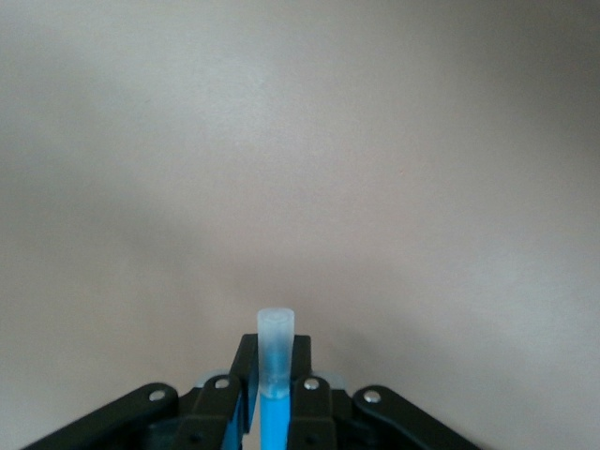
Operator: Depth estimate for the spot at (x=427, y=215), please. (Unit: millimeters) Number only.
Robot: 273
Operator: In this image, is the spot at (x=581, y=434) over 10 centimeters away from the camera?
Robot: Yes
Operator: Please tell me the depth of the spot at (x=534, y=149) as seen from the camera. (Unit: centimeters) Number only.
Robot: 26.8
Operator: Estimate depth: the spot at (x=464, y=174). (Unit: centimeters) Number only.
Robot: 27.1
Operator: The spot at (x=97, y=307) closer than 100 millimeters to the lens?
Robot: No
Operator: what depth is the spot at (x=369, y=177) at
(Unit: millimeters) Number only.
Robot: 273
